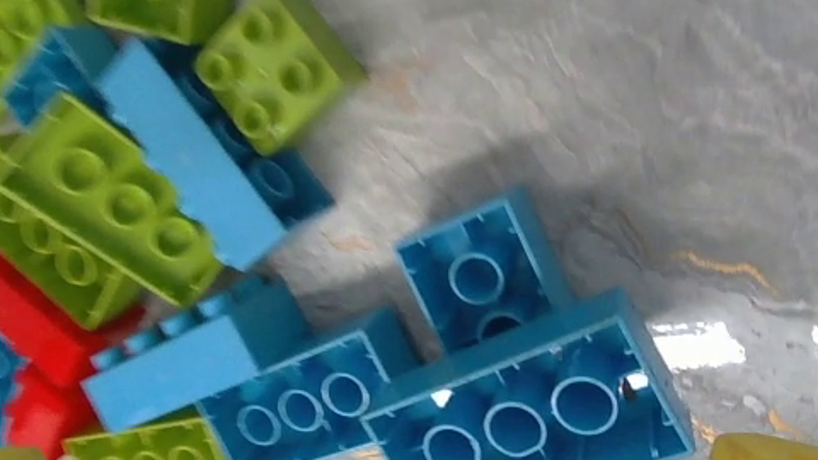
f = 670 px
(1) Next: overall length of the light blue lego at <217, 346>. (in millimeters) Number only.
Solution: 70
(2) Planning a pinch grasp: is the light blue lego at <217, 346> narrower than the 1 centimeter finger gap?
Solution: nope
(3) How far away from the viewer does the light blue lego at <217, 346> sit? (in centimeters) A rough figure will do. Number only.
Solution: 18
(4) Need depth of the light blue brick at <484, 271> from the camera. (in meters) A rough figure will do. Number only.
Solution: 0.17
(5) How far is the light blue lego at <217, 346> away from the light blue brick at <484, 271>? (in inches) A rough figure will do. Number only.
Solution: 3
